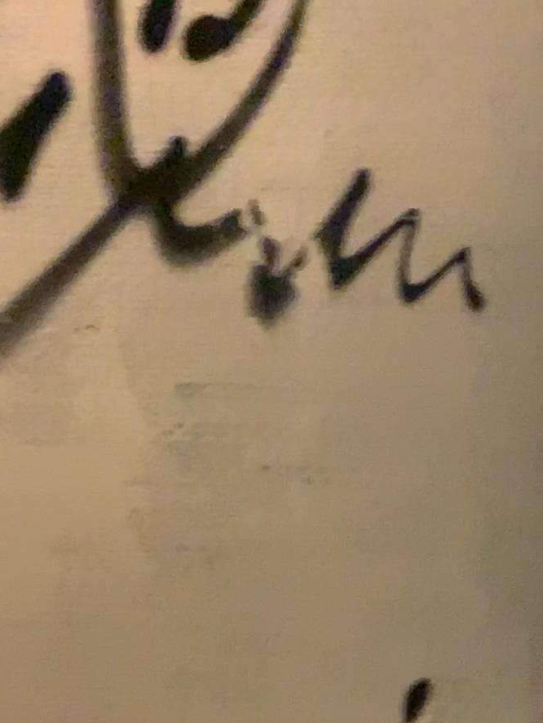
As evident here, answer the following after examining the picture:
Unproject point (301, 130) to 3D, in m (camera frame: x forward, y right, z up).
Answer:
(1.47, 0.03, 0.25)

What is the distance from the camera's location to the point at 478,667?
1.97 metres

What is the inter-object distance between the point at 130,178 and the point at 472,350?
0.68 metres

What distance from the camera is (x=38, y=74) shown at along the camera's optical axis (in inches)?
47.0

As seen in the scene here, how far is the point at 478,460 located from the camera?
6.14 ft

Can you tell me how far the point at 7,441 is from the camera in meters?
1.22

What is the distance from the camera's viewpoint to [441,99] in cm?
166

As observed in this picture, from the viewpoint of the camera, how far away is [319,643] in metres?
1.65

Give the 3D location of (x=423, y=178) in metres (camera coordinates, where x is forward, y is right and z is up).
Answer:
(1.65, 0.19, 0.22)

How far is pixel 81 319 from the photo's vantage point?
4.17 ft

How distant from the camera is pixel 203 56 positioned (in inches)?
53.0

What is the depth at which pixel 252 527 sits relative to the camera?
4.97 feet

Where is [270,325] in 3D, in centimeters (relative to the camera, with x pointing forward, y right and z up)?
(148, 0, 4)
